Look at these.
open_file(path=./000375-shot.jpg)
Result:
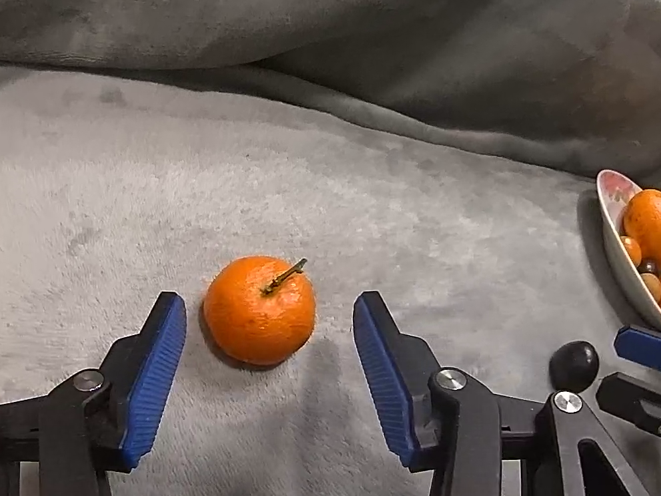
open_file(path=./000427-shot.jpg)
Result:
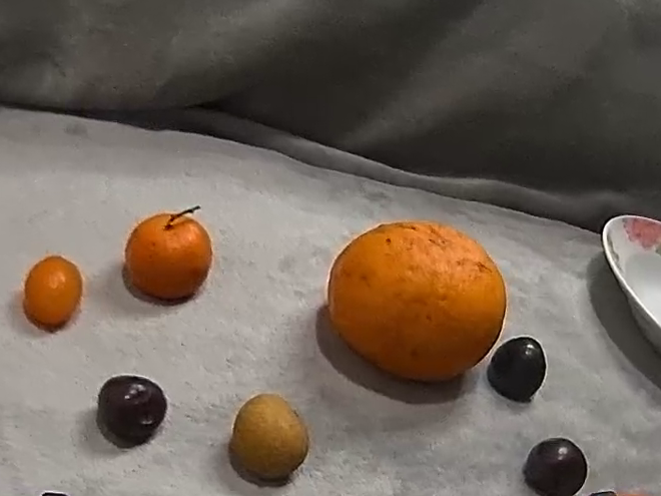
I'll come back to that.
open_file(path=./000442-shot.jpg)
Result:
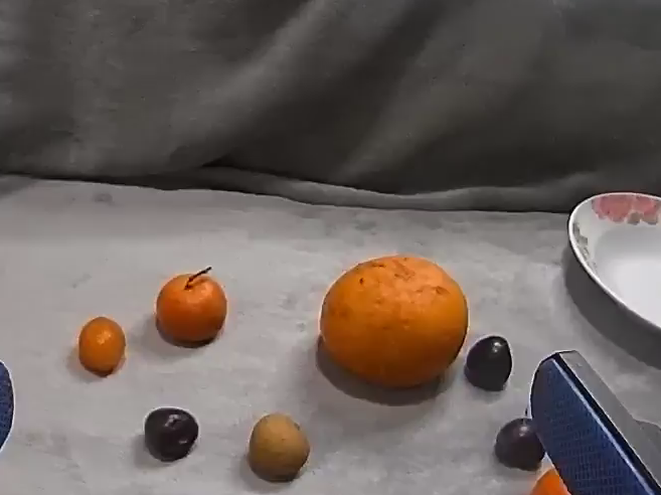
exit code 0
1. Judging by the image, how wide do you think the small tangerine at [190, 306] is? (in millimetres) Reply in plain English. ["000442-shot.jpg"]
The small tangerine at [190, 306] is approximately 39 millimeters in width.
